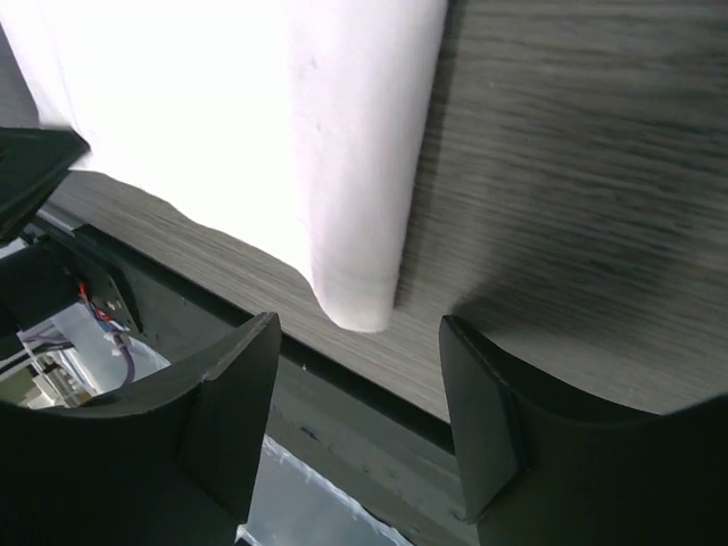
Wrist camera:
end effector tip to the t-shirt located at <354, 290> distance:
16 mm
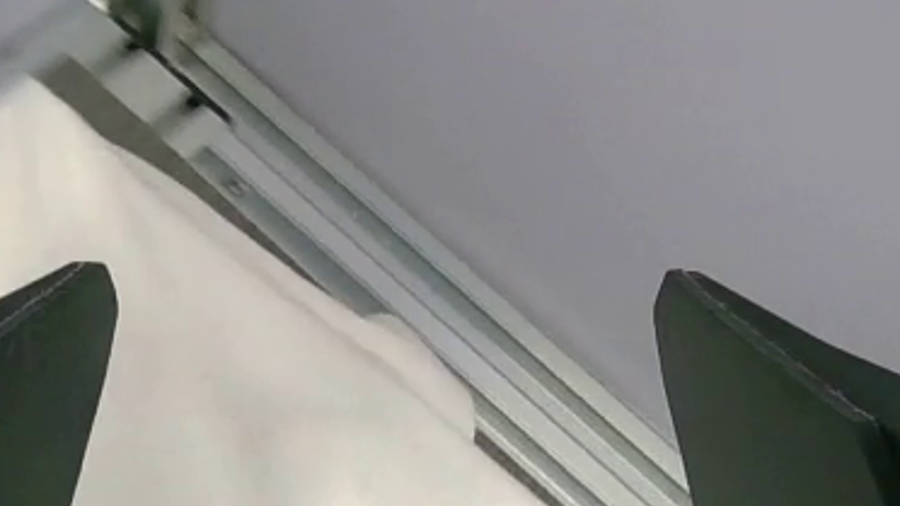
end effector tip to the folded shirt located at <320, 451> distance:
149 mm
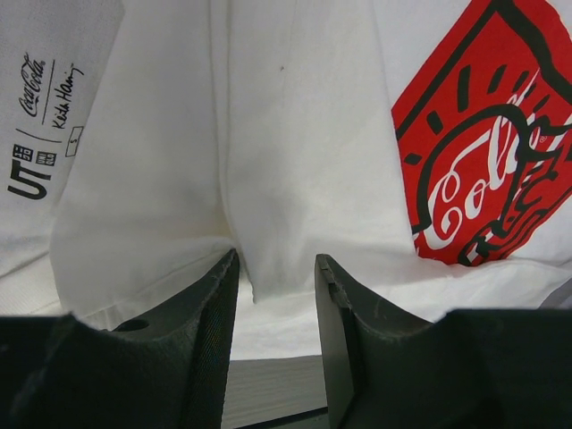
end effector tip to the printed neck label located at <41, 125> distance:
95 mm
